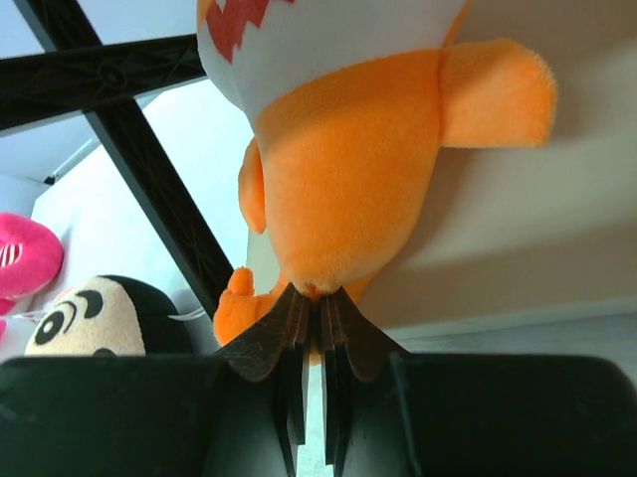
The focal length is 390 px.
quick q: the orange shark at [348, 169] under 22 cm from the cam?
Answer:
yes
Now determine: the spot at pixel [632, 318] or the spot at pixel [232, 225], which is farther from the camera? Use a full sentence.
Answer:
When the spot at pixel [632, 318] and the spot at pixel [232, 225] are compared by camera distance, the farther is the spot at pixel [232, 225].
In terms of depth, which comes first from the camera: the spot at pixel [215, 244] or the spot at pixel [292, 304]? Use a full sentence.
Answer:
Between the spot at pixel [215, 244] and the spot at pixel [292, 304], the one more in the foreground is the spot at pixel [292, 304].
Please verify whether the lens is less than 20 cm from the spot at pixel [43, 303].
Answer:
no
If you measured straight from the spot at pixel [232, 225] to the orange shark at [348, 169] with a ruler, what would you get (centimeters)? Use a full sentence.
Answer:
The spot at pixel [232, 225] and the orange shark at [348, 169] sit about 18.1 cm from each other.
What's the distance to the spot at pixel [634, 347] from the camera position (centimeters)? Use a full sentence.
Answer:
By my estimate, the spot at pixel [634, 347] is 12.4 cm from the camera.
